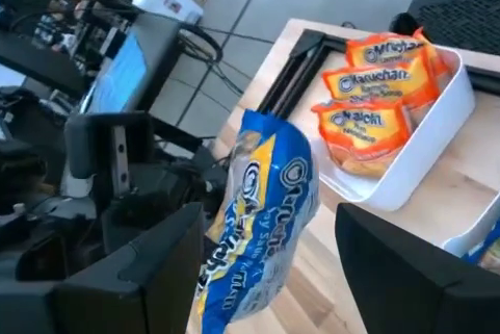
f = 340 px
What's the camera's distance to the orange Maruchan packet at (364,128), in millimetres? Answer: 402 millimetres
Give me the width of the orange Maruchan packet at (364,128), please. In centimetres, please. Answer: 11.1 centimetres
